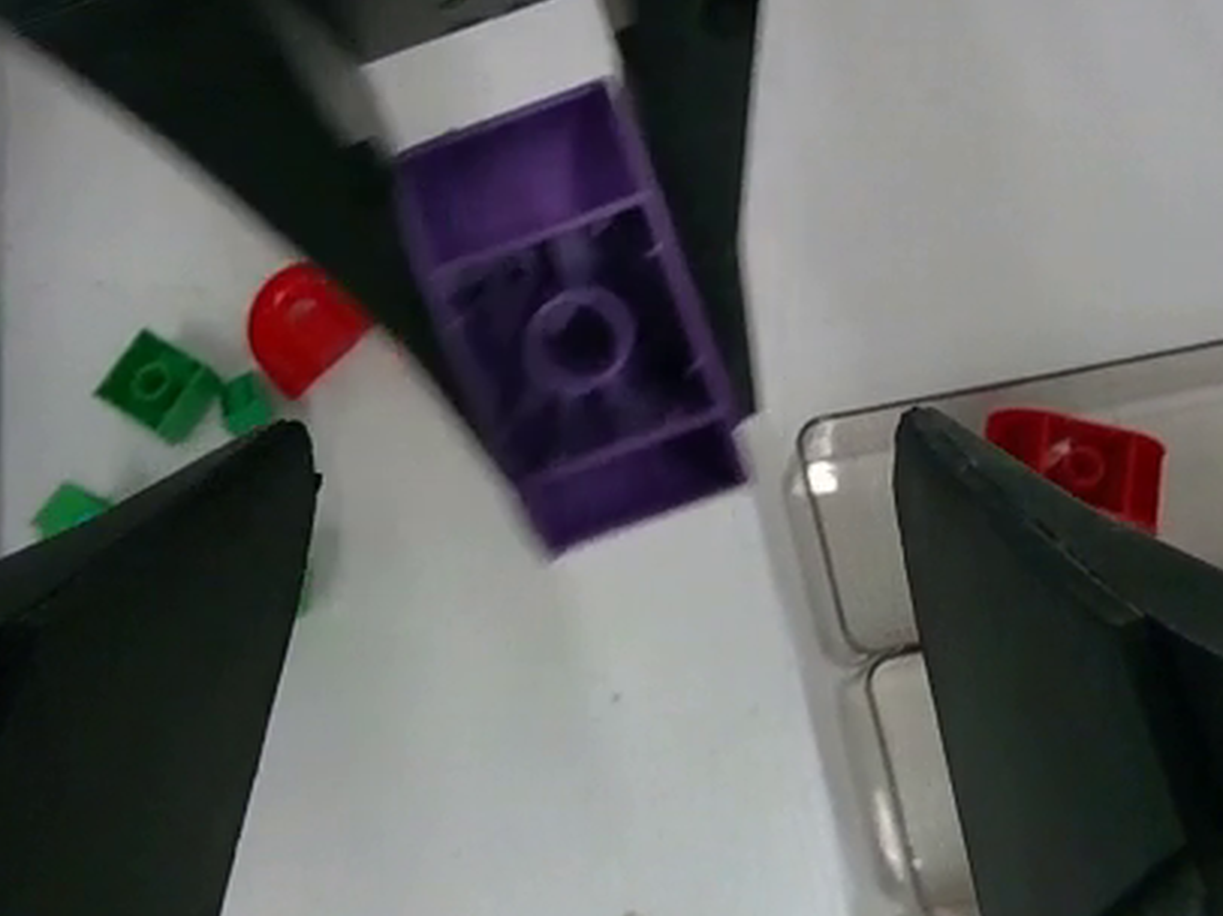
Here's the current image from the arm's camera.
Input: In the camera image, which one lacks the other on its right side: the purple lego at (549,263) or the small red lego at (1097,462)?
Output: the small red lego
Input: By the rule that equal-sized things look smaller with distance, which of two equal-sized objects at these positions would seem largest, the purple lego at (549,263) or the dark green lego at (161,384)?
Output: the purple lego
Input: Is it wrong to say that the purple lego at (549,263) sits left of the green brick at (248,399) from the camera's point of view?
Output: yes
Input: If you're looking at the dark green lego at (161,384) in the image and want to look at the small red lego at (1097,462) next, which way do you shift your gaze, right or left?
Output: right
